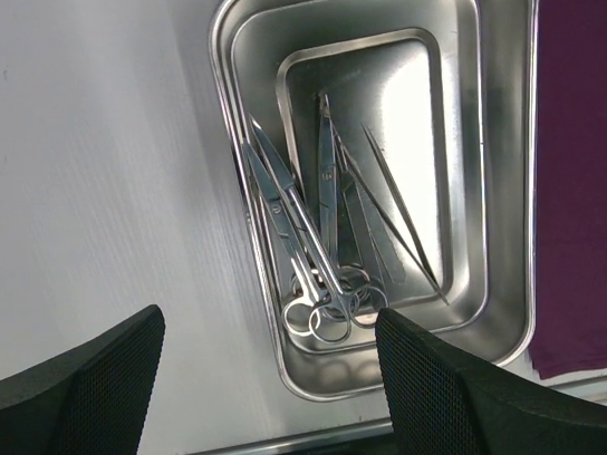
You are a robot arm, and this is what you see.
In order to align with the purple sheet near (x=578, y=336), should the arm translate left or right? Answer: Looks like right.
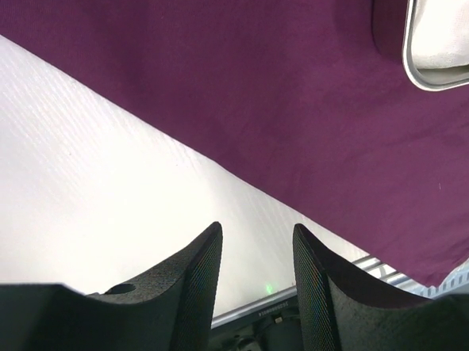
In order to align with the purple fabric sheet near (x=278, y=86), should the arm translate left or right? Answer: Looks like right.
